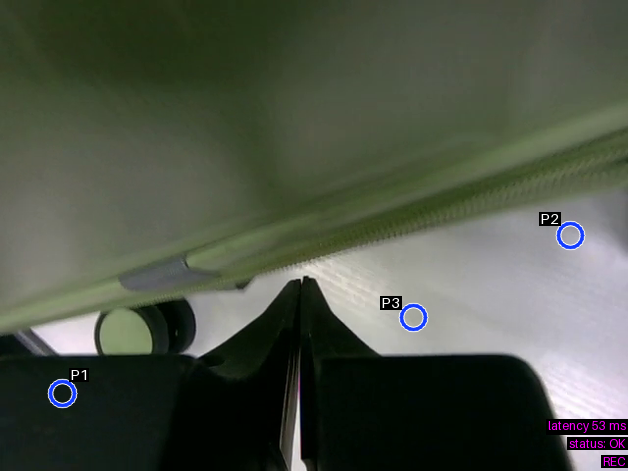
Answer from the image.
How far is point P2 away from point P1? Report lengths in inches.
Close to 8.8 in.
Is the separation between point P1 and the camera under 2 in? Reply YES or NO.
YES
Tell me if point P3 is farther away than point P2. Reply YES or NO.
YES
